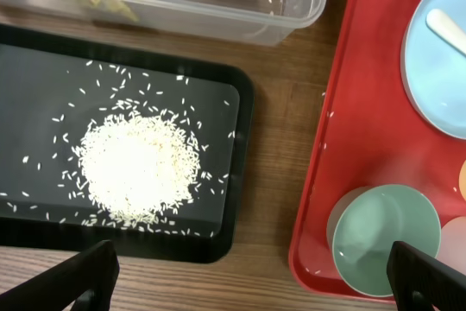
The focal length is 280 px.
Question: Does the TCP fall short of the black tray seen at <34, 72> after 15 centimeters along its heading? Write 1 for yes and 0 for no.
Answer: 1

Question: Does the TCP fall short of the red tray seen at <380, 147> after 11 centimeters along its heading? Write 1 for yes and 0 for no.
Answer: 1

Question: Operator check: the red tray seen at <380, 147> left or right of TCP?
Answer: right

Question: How do I reposition the tool tip sideways and up or down so it's aimed at the black tray seen at <34, 72> (cm)? A rough figure will do. Number only. Use signs: + is left and down.
Answer: (+21, -3)

